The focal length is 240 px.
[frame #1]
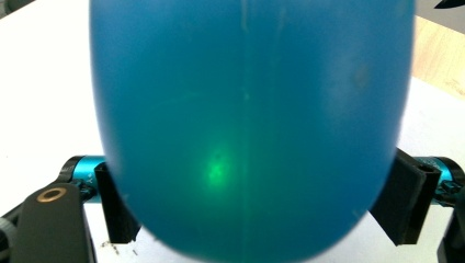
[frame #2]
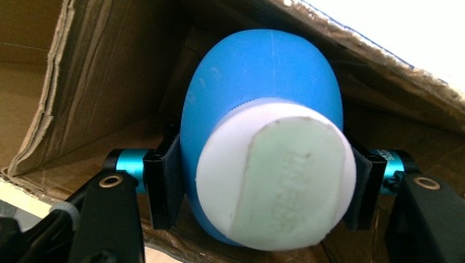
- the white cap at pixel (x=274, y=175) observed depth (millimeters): 61
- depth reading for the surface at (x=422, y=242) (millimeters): 56
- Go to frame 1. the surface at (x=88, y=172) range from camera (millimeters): 79
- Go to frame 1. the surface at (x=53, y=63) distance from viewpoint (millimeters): 254
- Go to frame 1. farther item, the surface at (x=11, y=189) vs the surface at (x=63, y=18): surface at (x=63, y=18)
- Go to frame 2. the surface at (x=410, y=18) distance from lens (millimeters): 214
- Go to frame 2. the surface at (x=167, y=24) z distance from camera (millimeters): 159
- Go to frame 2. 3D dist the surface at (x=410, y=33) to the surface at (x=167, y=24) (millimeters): 216
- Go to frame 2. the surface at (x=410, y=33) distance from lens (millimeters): 217
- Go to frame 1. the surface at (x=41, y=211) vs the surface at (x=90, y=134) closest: surface at (x=41, y=211)
